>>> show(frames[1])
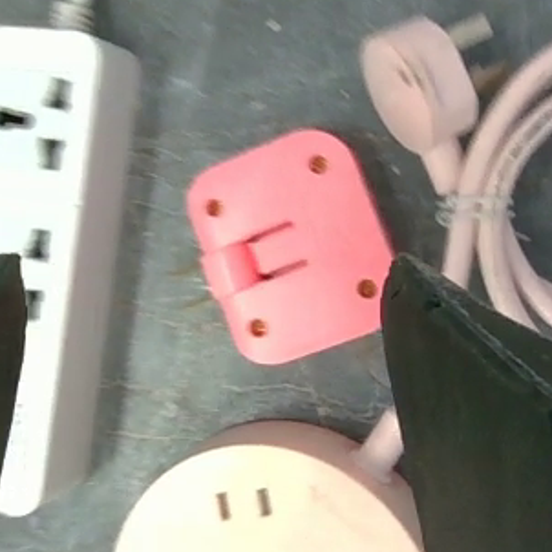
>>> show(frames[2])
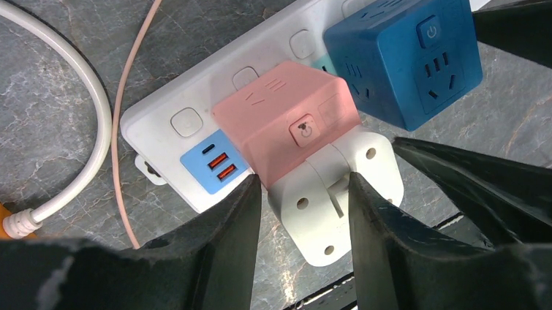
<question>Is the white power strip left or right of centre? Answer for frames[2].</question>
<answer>left</answer>
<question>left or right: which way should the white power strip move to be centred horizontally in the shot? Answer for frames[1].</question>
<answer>right</answer>
